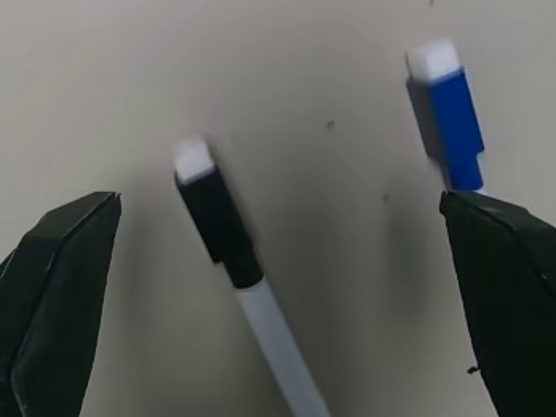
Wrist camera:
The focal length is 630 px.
<question>From the viewpoint of this shot, is the spot at 499,96 under 3 inches away?</question>
<answer>No</answer>
<question>Report the depth value at the spot at 136,158. Answer in inches.</question>
<answer>6.2 inches</answer>
<question>What's the spatial distance between the spot at 229,371 and the spot at 499,237 in inches?</question>
<answer>3.8 inches</answer>
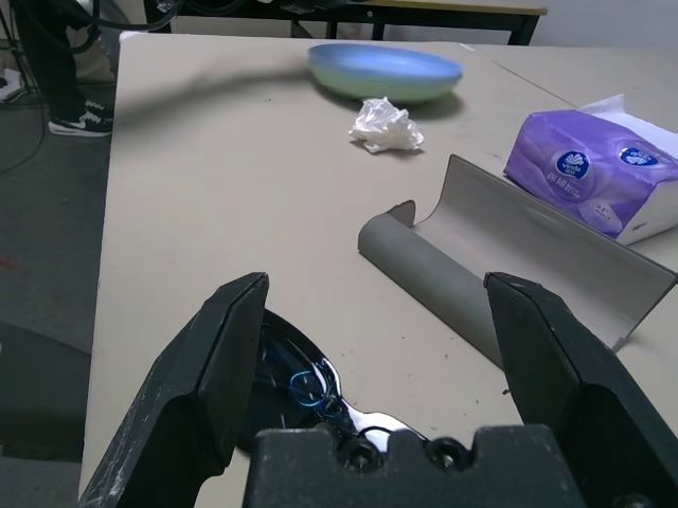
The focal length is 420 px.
<question>From the viewpoint of this shot, is the spot at 48,71 under 40 inches away?</question>
<answer>No</answer>
<question>Report the depth value at the spot at 61,214. Answer in inches.</question>
<answer>57.8 inches</answer>
<question>What's the spatial distance between the spot at 241,405 and the spot at 61,214 in inches?</question>
<answer>66.0 inches</answer>
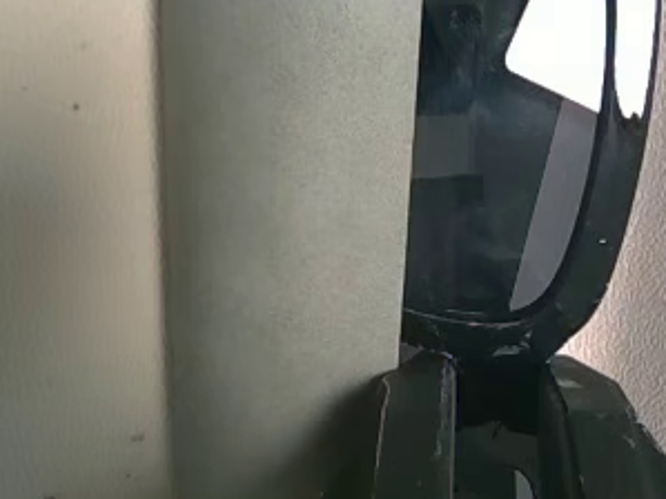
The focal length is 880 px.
<question>From the viewpoint of this shot, is the spot at 315,132 under 6 inches away?</question>
<answer>Yes</answer>
<question>Report the depth value at the spot at 292,143. Answer in inches.</question>
<answer>4.2 inches</answer>
<question>What's the spatial distance between the spot at 404,61 and the spot at 150,297 in inches?</question>
<answer>1.8 inches</answer>
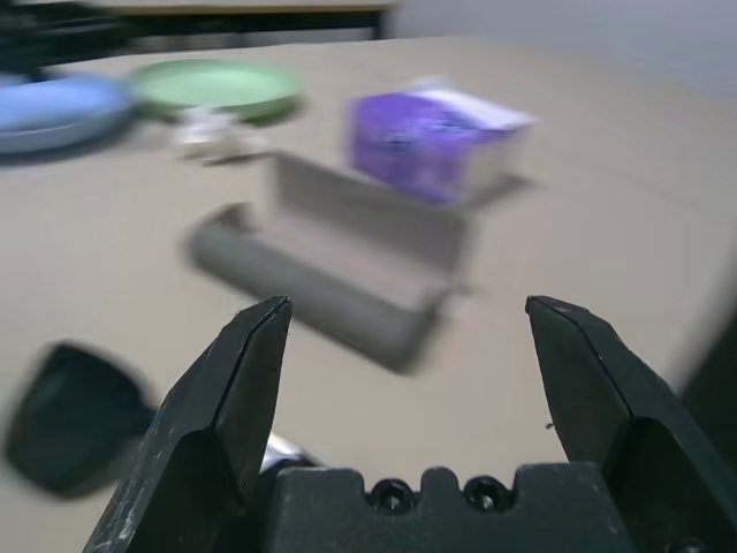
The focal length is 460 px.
<question>From the viewpoint of this shot, is the spot at 574,47 under 100 inches away?</question>
<answer>Yes</answer>
<question>Report the depth value at the spot at 311,313. Answer in inches.</question>
<answer>9.7 inches</answer>
<question>What's the spatial distance between the spot at 501,203 and the spot at 574,47 in inches?</question>
<answer>36.7 inches</answer>
